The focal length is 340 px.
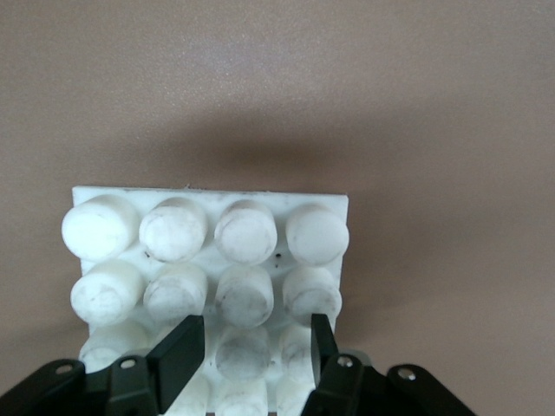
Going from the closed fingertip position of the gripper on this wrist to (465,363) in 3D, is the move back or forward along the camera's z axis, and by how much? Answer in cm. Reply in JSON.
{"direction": "forward", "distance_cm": 3.5}

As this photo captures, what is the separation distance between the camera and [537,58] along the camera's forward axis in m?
0.156

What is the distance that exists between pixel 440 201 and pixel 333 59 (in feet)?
0.291

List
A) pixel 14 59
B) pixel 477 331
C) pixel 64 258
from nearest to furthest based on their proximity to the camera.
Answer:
pixel 14 59
pixel 64 258
pixel 477 331

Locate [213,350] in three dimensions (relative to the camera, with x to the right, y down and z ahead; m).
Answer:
(-0.034, 0.073, 0.173)

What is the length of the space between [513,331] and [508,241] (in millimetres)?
58

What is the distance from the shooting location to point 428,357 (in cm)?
19.6

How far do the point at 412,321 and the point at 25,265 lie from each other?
0.208m

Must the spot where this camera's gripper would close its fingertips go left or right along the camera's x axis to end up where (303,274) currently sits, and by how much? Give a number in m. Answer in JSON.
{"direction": "right", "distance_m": 0.022}

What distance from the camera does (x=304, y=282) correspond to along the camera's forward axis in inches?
6.23

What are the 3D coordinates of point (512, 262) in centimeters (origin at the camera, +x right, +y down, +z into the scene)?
(12.8, 2.9, 18.3)

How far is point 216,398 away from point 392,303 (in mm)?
109

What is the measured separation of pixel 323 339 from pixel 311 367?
0.143ft

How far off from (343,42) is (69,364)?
16.4cm

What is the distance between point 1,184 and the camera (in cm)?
15.6

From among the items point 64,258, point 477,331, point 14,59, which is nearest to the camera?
point 14,59

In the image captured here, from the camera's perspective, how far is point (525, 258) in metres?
0.183

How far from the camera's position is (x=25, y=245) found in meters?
0.166

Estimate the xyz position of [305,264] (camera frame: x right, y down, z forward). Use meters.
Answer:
(0.012, 0.025, 0.154)

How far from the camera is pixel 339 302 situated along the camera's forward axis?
0.160m

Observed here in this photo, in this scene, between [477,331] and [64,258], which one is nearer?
[64,258]

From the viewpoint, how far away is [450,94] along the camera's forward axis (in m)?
0.157

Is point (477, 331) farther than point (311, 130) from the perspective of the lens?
Yes

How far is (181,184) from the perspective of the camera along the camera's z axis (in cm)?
16.2

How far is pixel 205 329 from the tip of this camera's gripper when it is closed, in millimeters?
28

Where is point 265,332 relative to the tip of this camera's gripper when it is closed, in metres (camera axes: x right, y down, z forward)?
(0.004, 0.003, 0.007)

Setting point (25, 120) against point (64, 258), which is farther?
point (64, 258)
